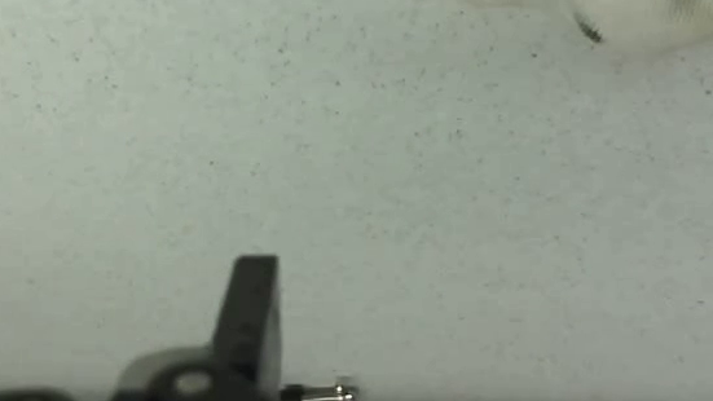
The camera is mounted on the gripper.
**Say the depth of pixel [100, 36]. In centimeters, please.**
43.0 cm or so.

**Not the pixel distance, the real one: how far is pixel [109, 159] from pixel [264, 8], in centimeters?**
roughly 12.9 cm

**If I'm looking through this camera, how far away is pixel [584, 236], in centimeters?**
Pixel [584, 236] sits about 48.6 cm away.

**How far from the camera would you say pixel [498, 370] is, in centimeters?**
The depth is 56.9 cm.

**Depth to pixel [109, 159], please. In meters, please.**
It's 0.483 m away.

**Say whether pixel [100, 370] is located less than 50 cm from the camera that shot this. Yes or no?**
No

